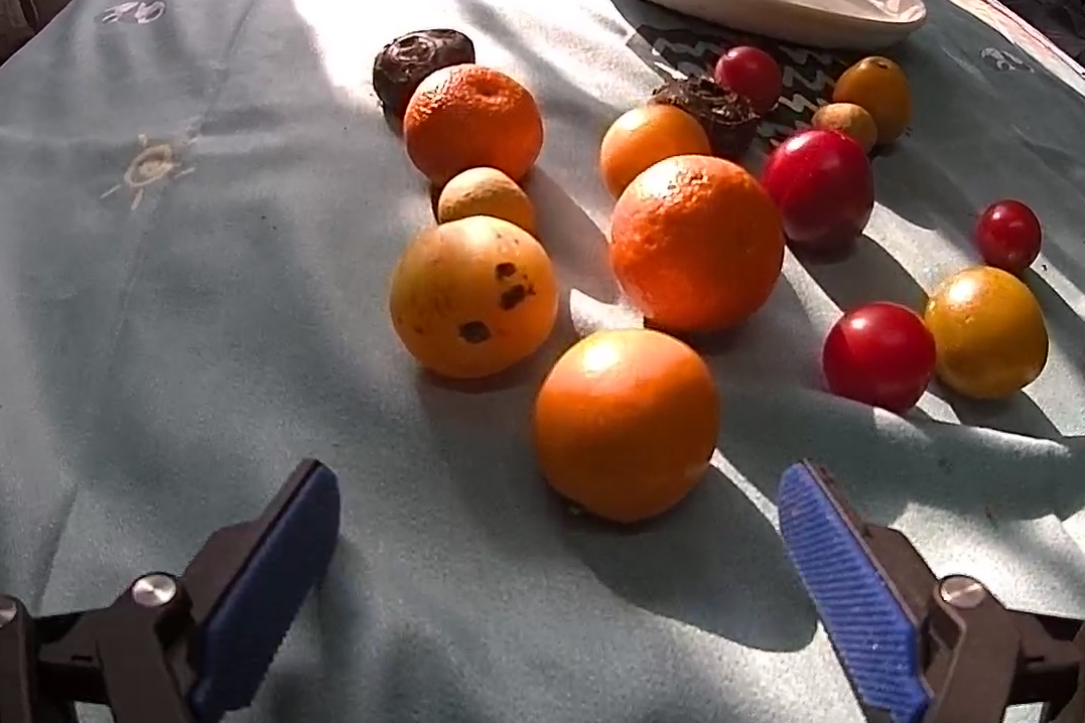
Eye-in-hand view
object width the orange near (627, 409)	0.037 m
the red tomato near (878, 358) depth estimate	0.139 m
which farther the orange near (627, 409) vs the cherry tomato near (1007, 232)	The cherry tomato
